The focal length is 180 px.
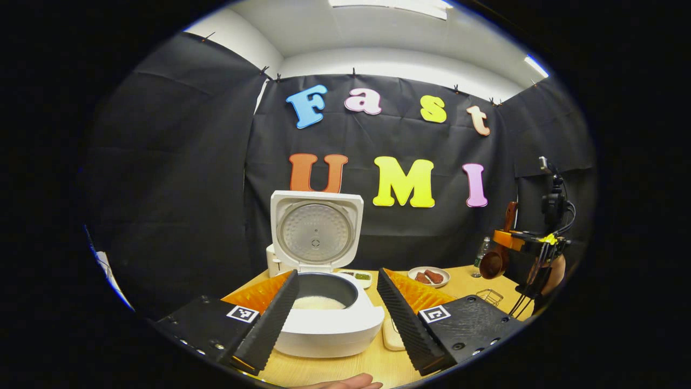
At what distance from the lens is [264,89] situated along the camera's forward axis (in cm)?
85.9

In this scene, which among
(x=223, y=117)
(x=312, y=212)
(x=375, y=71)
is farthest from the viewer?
(x=375, y=71)

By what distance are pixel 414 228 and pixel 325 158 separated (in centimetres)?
64.1

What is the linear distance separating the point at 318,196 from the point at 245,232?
2.327ft

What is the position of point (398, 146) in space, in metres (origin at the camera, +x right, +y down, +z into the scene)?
(0.293, -0.324, 0.890)

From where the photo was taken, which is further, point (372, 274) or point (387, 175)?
point (387, 175)

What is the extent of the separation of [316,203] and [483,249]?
0.754 metres

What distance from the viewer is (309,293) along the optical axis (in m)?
0.393

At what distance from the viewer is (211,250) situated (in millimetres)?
626

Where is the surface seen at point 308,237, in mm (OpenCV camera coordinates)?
(-94, 115, 417)

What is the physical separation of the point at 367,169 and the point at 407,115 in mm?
478

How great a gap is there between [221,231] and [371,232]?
2.580 ft

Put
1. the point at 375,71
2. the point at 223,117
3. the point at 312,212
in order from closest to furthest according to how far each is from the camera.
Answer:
the point at 312,212 < the point at 223,117 < the point at 375,71

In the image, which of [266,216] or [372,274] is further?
[266,216]

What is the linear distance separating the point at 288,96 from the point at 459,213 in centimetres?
133.5

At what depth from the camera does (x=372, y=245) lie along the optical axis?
86.2 centimetres

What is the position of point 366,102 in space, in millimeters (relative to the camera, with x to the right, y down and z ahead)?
(128, -657, 889)

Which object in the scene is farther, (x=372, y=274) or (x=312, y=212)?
(x=372, y=274)

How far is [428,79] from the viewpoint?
88.2 centimetres

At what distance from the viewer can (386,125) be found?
892 mm

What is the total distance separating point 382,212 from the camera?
0.880 meters

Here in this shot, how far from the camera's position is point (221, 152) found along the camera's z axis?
67.8 centimetres

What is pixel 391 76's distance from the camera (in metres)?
0.875
